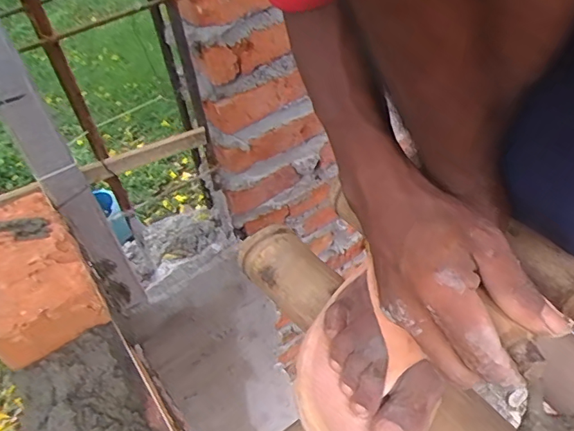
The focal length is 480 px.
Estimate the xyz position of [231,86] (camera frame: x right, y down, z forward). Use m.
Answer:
(-0.060, -0.141, 0.521)

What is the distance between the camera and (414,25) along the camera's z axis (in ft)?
0.631

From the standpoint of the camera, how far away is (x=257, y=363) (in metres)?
0.856

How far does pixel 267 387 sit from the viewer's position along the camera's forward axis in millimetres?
936

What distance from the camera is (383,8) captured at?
19.1 centimetres

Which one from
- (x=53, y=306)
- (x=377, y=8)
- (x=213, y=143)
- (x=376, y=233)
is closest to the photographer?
(x=377, y=8)

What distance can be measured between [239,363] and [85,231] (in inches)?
16.80

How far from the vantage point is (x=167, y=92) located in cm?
276.0

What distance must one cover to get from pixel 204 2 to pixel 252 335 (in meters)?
0.531

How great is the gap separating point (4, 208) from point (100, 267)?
11.8 centimetres

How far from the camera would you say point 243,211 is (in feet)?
2.104

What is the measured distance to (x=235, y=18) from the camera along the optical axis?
18.83 inches

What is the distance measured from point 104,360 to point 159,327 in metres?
0.284

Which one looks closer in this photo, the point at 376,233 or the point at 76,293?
the point at 376,233

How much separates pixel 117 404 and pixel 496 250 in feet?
0.902

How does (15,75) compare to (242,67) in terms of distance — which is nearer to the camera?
(15,75)

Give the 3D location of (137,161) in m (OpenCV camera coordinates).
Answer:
(-0.156, -0.056, 0.503)

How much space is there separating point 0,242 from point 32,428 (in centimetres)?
16.2

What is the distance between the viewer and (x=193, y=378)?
0.755 meters

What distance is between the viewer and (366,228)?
1.081 ft

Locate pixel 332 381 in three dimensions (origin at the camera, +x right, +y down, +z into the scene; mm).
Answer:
(35, 125, 358)

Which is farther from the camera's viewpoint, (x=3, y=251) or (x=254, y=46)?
(x=254, y=46)

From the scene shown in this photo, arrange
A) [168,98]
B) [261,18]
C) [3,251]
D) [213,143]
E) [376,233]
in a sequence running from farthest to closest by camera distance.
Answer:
[168,98]
[213,143]
[261,18]
[3,251]
[376,233]
